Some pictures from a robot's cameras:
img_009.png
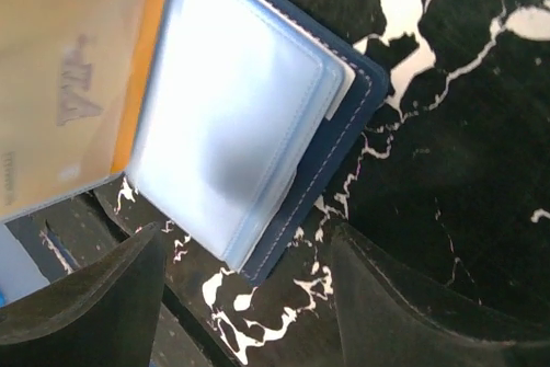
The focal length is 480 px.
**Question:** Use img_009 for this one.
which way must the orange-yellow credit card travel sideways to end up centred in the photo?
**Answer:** Right

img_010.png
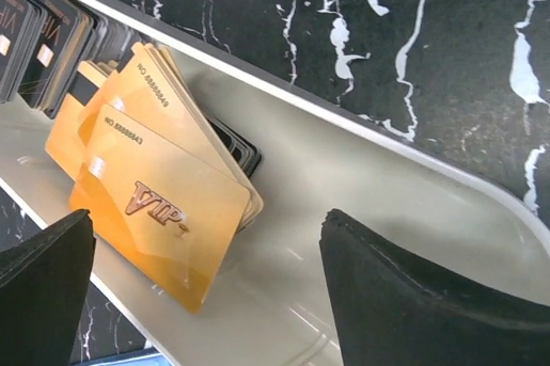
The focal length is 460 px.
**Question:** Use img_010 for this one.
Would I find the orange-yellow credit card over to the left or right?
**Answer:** Left

